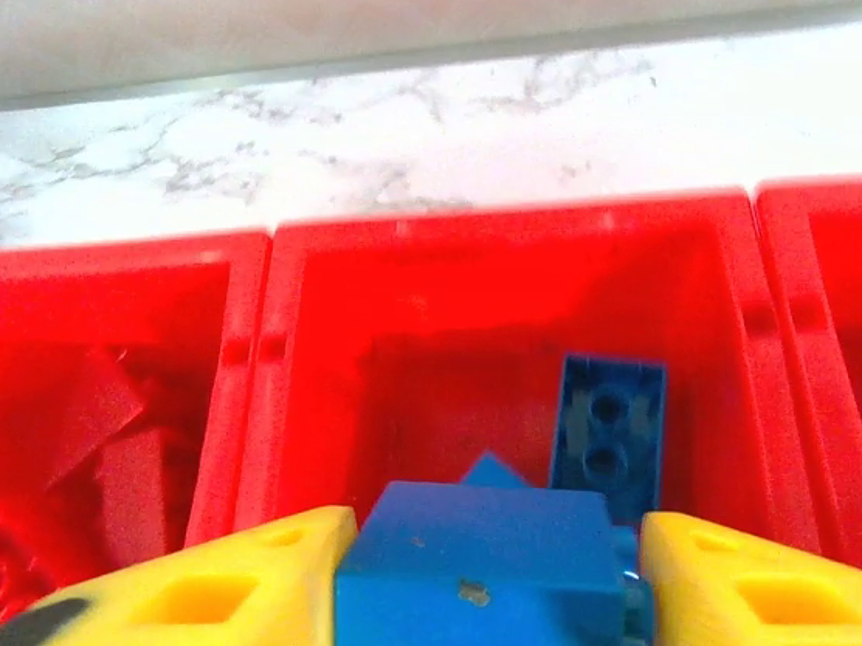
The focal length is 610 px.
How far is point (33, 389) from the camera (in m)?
0.20
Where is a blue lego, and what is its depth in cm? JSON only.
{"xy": [611, 403], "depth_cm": 18.5}
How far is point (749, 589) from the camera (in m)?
0.07
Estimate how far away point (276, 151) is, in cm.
27.2
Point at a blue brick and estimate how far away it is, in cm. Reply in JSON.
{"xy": [490, 473], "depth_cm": 17.3}
